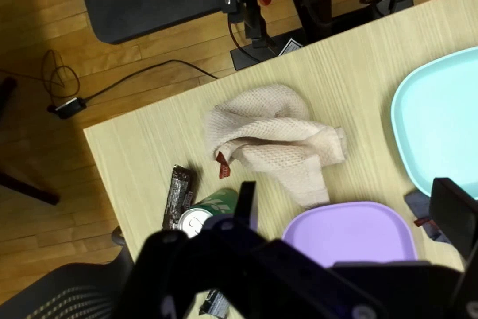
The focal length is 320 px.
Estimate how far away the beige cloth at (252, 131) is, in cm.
42.4
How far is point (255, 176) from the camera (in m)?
0.483
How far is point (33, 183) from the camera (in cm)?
139.6
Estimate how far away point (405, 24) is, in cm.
42.6
